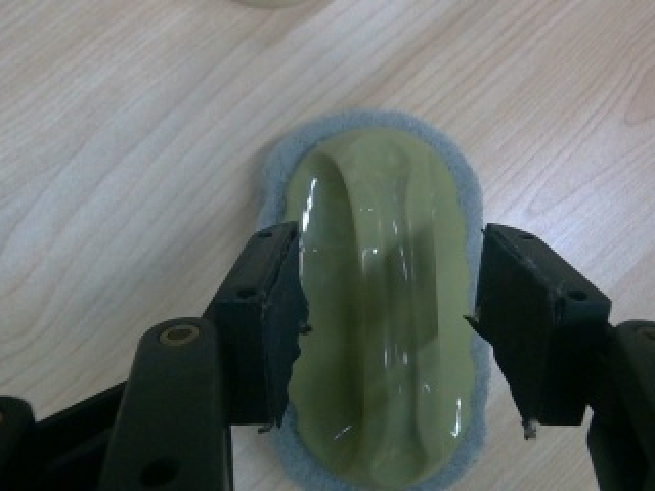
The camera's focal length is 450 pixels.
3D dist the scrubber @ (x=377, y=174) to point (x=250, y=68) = 7.7 cm.
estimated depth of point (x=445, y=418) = 13.7 cm.
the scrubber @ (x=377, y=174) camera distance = 13.4 cm.
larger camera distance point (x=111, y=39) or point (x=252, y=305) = Point (x=111, y=39).
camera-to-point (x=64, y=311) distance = 17.0 cm.
